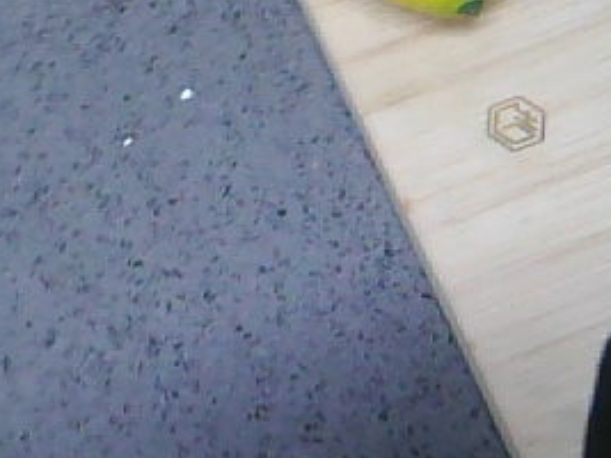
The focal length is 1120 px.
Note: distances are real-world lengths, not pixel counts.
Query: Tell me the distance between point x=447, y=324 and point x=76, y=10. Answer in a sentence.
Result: They're about 6.3 inches apart.
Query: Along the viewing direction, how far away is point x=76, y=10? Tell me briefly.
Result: Close to 14.6 inches.
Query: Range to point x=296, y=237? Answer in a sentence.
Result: I'd estimate 13.2 inches.
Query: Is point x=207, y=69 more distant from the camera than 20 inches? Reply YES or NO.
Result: NO
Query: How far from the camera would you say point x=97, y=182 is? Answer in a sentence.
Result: That's 13.7 inches.
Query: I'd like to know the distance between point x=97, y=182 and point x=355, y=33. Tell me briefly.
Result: ~3.6 inches
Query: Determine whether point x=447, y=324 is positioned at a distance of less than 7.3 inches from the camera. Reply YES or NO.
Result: NO
